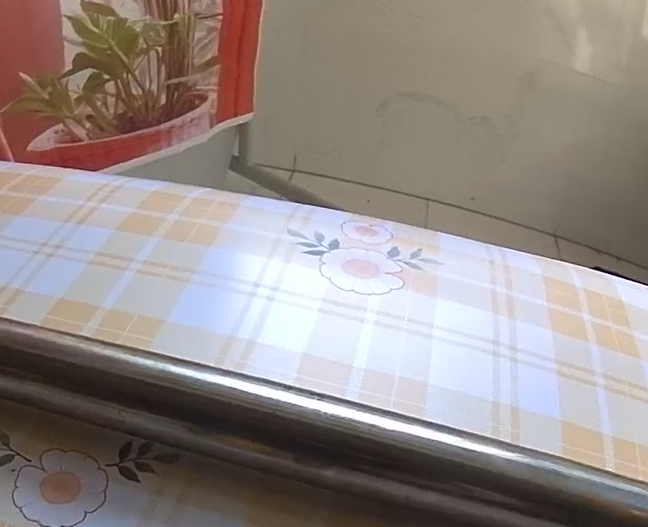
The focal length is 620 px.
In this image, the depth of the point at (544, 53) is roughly 1138 millimeters.
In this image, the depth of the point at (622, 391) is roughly 250 millimeters.
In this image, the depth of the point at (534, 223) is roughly 1335 millimeters.
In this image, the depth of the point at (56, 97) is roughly 822 millimeters.
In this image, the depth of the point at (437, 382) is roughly 235 millimeters.
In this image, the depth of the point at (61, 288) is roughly 253 millimeters.
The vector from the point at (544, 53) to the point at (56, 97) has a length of 889 millimeters.
